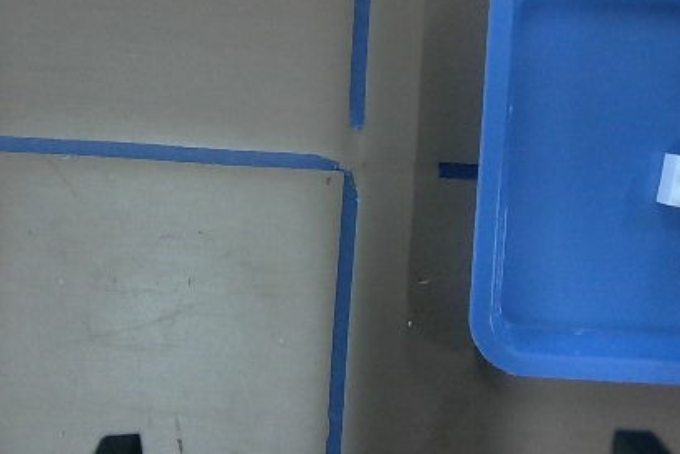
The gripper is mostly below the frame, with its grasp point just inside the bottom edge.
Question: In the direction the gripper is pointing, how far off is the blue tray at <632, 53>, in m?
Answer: The axial distance from the jaws to the blue tray at <632, 53> is 0.347 metres.

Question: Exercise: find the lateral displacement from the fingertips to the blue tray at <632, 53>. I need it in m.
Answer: Lining my fingers up with the blue tray at <632, 53> takes a sideways move of 0.185 metres right.

